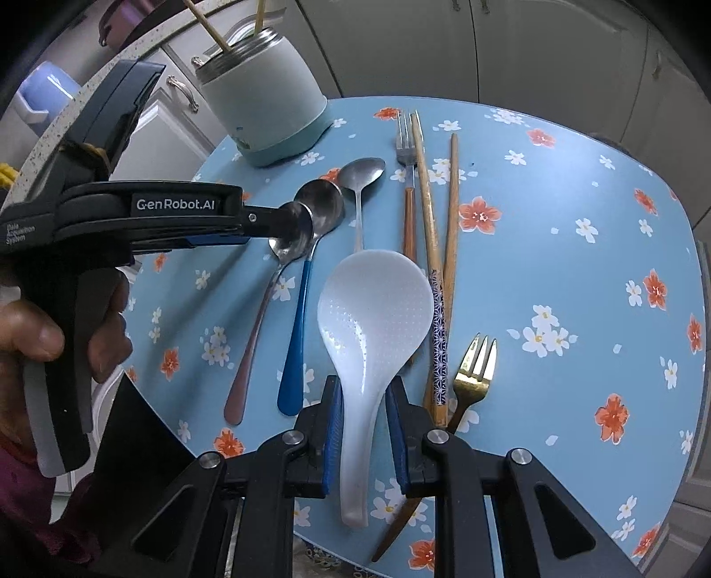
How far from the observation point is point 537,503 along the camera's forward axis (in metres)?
0.044

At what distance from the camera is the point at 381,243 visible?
0.173 metres

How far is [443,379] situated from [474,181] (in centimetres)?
14.1

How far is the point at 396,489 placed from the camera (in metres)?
0.127

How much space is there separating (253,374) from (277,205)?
0.460 feet

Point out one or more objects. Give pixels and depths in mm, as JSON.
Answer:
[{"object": "gold fork", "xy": [478, 369], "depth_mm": 126}, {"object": "holder", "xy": [266, 98], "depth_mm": 165}, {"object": "white rice paddle", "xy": [376, 311], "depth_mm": 122}]

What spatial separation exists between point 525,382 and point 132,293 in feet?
1.317

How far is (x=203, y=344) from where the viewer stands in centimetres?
19.2

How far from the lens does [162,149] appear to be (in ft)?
1.111

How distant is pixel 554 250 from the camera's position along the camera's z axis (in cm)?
13.9

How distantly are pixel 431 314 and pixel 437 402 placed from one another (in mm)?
43

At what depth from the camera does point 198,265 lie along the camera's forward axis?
0.223 metres

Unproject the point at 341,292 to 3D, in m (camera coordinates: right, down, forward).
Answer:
(-0.008, -0.011, 0.128)

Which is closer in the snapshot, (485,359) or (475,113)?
(485,359)

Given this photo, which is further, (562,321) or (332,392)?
(562,321)

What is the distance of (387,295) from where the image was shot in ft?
0.403

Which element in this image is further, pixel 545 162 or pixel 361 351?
pixel 545 162

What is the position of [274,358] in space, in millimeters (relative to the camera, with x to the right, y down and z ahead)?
(-54, 28, 170)
